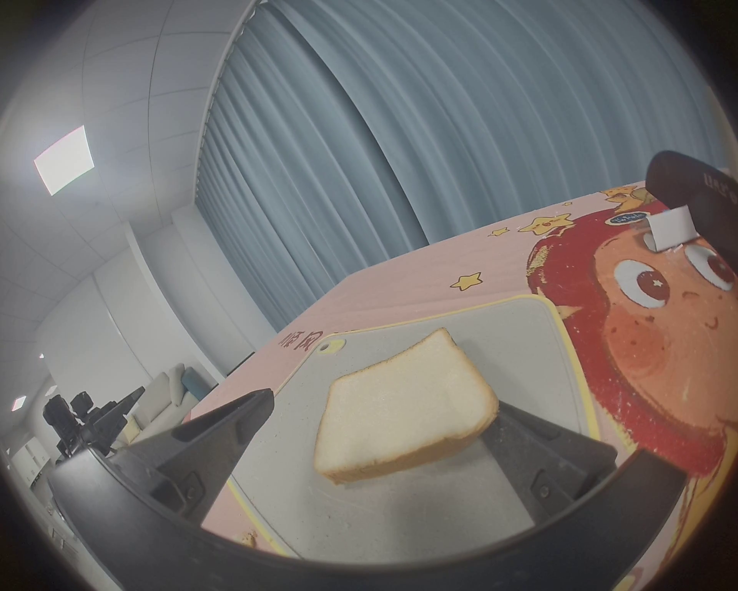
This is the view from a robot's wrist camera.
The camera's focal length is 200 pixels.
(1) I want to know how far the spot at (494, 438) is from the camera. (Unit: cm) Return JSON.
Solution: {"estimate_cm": 6.6}
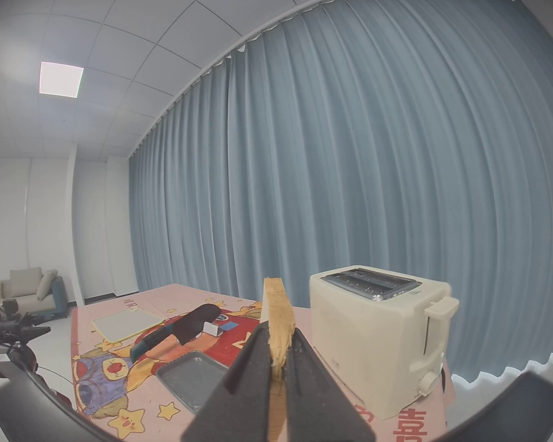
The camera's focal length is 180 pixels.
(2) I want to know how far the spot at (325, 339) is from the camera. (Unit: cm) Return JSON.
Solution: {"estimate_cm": 26.4}
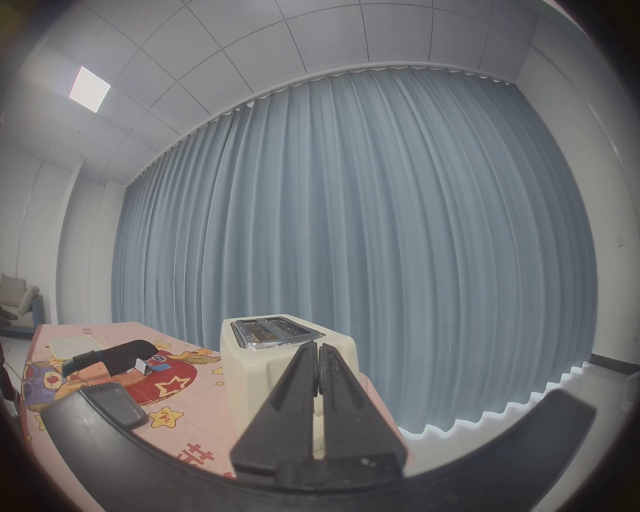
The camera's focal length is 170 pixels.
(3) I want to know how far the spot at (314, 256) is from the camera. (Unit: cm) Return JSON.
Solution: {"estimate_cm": 94.6}
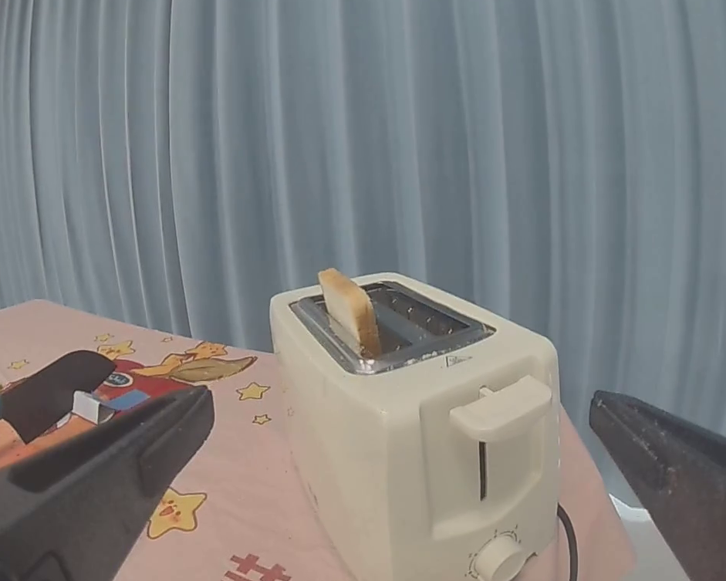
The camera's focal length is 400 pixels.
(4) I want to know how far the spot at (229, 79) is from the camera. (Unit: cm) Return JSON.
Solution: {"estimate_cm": 106.1}
